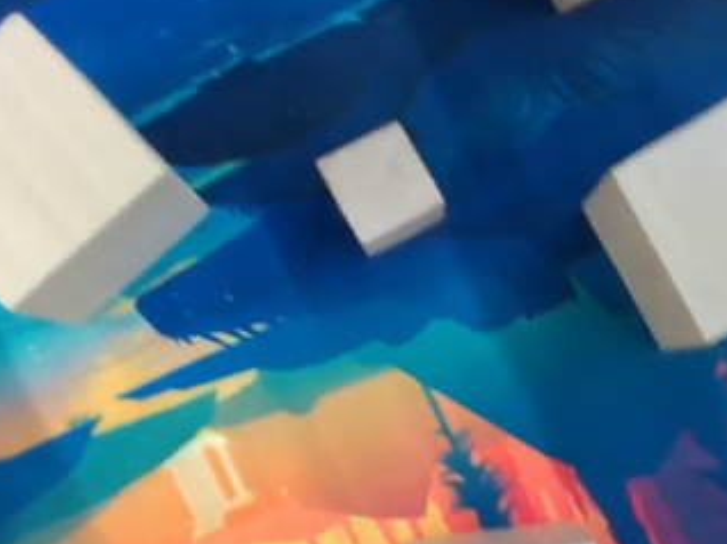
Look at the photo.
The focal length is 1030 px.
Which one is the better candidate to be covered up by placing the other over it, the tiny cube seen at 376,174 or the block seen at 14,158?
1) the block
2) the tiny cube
2)
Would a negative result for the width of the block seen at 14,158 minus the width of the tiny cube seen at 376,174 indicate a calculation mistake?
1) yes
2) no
1)
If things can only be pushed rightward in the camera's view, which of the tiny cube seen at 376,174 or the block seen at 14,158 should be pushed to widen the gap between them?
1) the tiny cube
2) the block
1)
